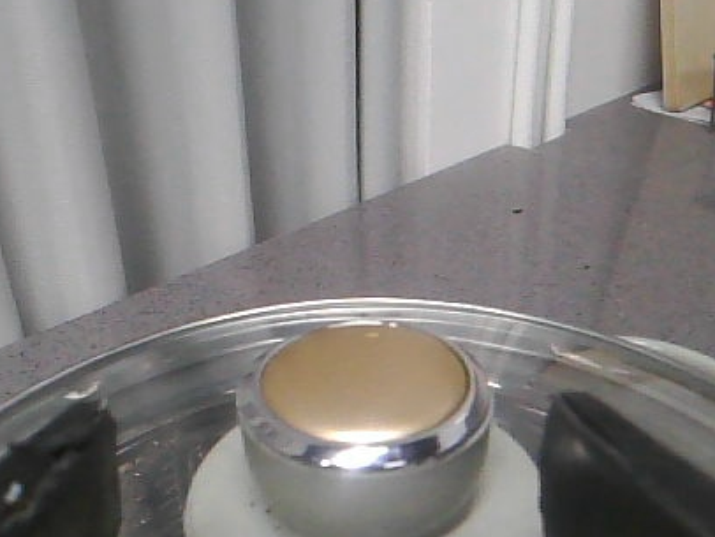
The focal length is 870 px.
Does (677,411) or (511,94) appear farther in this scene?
(511,94)

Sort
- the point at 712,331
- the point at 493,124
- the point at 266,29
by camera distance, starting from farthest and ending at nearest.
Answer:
the point at 493,124, the point at 266,29, the point at 712,331

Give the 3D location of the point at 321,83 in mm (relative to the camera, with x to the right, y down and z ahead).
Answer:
(-29, -149, 696)

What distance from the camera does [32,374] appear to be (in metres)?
0.483

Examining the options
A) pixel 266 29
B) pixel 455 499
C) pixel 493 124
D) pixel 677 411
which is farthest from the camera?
pixel 493 124

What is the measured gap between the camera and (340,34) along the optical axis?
690 millimetres

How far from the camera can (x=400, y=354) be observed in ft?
0.503

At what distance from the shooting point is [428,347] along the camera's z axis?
155 millimetres

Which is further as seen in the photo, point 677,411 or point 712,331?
point 712,331

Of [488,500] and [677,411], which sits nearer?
[488,500]

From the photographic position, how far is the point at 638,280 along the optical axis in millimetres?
591

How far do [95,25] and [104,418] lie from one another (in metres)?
0.505

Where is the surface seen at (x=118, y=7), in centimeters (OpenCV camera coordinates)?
(-15.6, -17.0, 56.1)

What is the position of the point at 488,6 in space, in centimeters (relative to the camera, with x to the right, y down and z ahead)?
(11.6, -23.4, 77.6)

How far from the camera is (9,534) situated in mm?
78

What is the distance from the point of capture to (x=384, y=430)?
135mm

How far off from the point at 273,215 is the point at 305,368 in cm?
56.4

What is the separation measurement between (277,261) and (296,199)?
0.376ft

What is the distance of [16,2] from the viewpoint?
0.477 m

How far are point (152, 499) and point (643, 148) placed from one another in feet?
2.178

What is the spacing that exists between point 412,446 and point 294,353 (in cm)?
3.1

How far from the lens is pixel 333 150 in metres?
0.722

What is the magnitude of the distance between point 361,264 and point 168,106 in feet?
0.573
